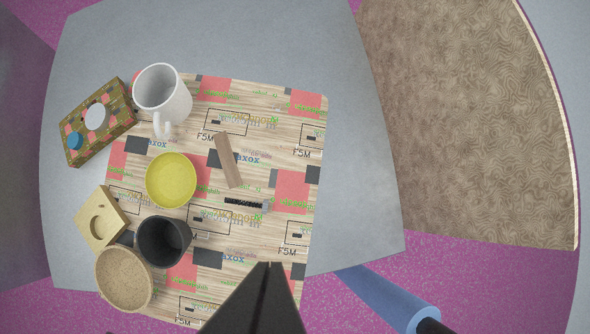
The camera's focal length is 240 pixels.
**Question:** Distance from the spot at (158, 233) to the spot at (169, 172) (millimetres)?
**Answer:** 99

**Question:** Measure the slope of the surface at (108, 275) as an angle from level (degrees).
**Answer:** 52

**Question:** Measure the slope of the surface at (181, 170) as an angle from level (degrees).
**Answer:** 0

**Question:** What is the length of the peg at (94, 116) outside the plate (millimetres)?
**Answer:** 17

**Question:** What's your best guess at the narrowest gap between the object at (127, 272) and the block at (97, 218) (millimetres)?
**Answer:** 11

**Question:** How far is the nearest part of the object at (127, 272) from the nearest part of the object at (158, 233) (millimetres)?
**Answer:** 30

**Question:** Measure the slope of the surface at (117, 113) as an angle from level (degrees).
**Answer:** 0

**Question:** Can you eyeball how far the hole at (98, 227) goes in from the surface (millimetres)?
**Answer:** 14

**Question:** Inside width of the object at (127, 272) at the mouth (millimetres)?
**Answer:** 106

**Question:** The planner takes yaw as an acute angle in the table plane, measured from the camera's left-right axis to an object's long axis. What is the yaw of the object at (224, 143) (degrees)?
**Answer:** 70

